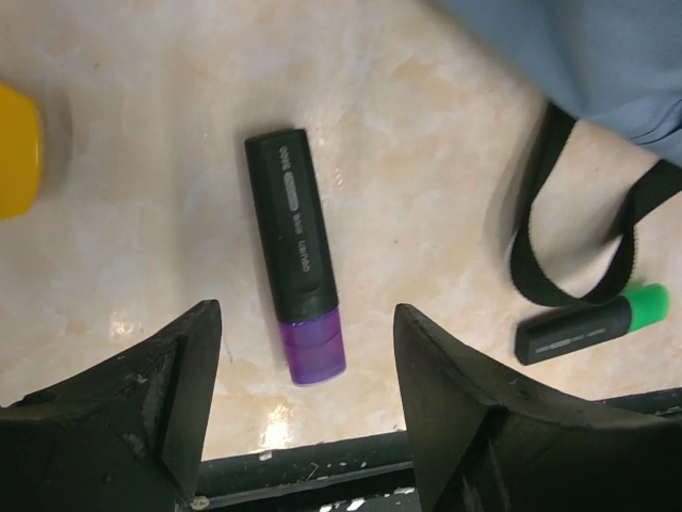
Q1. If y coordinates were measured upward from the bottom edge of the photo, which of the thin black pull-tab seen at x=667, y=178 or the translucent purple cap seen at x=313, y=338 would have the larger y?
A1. The thin black pull-tab.

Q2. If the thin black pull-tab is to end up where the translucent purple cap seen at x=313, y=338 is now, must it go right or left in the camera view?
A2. Left.

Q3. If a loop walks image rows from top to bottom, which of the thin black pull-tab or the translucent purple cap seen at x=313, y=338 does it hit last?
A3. The translucent purple cap.

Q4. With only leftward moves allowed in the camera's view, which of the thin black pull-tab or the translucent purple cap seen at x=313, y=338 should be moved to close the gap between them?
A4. The thin black pull-tab.

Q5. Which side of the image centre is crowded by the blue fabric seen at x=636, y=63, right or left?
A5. Right.

